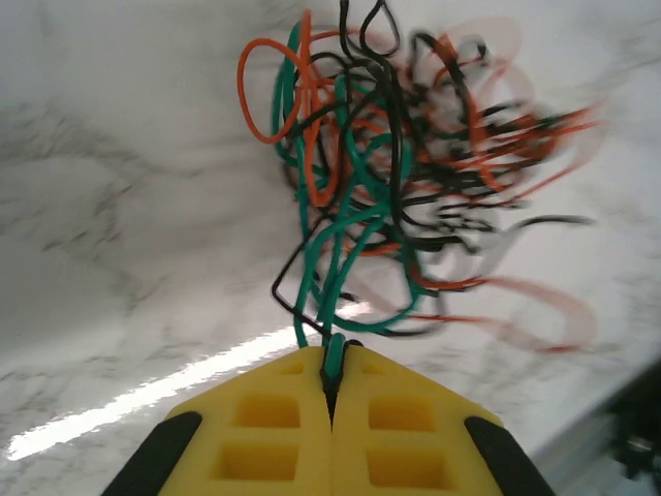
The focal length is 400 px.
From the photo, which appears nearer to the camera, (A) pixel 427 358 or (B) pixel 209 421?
(B) pixel 209 421

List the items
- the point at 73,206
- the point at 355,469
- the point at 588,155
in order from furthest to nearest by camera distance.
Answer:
1. the point at 588,155
2. the point at 73,206
3. the point at 355,469

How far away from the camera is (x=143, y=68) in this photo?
0.420 feet

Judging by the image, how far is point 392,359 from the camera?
0.190 metres

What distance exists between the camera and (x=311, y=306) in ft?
0.535

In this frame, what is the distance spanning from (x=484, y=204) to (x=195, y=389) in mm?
162

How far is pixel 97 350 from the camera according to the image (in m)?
0.131

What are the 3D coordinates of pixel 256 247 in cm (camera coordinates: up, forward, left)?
(0.0, 15.3, 2.7)

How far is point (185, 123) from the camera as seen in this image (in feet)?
0.446

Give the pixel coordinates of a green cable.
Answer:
(335,358)

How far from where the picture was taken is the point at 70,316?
0.414ft

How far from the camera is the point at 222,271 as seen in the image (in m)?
0.147

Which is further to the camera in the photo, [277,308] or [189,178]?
[277,308]

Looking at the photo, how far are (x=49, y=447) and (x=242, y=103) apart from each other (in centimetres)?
13.0

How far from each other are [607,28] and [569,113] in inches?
2.45

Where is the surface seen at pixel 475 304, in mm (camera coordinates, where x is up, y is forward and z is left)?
(-30, 213, -78)

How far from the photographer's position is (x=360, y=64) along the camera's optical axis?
6.46 inches

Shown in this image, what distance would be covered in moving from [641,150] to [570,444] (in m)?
0.210
